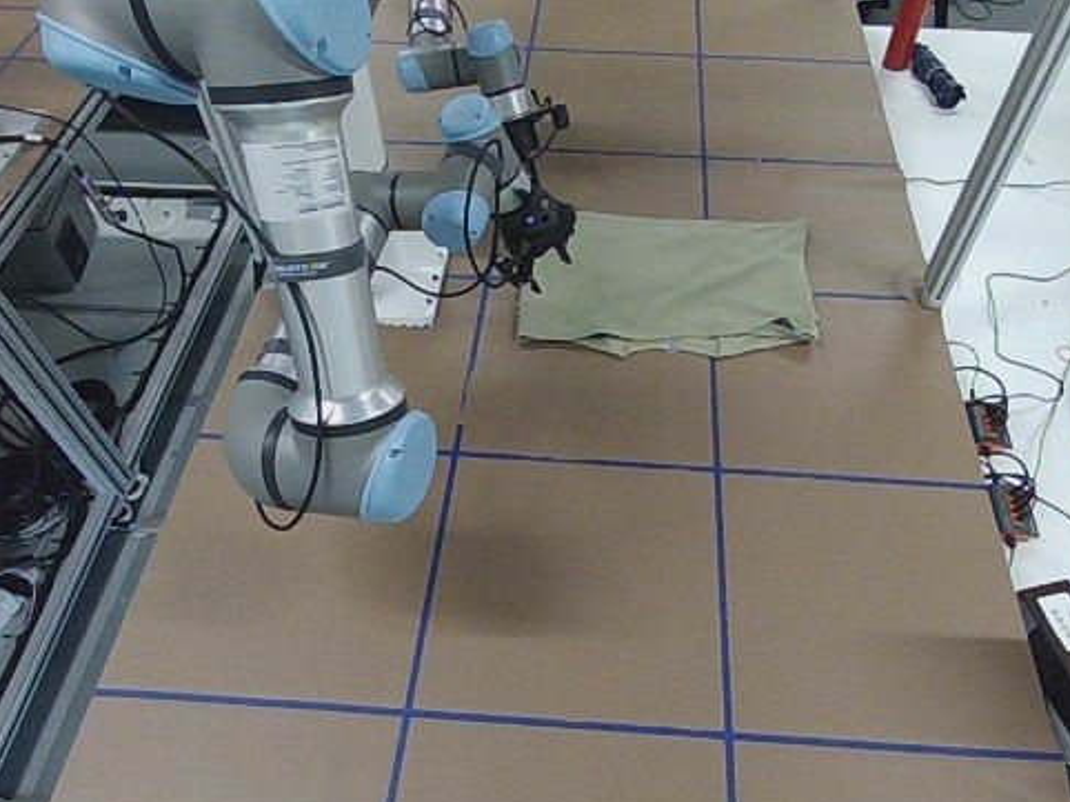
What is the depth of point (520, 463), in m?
1.241
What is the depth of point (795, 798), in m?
0.962
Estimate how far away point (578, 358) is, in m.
1.359
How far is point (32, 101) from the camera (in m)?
1.845
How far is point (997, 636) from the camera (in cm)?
107.9
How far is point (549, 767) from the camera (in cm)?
98.1
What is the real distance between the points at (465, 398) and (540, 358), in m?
0.147
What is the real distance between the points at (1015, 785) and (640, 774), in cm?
44.4
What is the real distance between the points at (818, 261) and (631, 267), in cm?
35.0
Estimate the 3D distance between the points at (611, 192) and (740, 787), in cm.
115.0
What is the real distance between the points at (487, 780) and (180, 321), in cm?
198.0
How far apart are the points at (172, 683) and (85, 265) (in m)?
2.003
